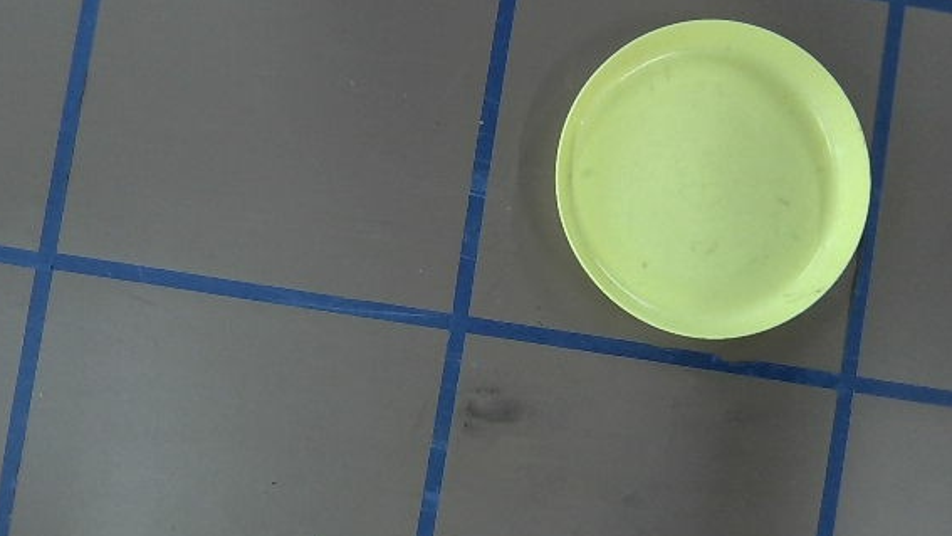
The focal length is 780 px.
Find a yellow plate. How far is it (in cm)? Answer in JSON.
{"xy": [714, 160], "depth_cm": 46.3}
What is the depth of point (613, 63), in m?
0.450
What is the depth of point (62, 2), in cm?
45.4
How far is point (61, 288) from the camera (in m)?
0.453
